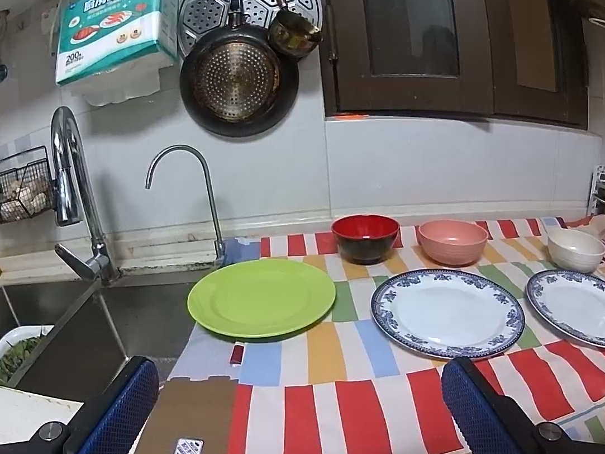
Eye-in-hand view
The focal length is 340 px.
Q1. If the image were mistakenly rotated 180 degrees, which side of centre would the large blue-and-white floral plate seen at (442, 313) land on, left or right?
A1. left

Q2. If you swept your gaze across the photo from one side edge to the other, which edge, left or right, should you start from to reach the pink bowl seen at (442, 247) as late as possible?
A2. left

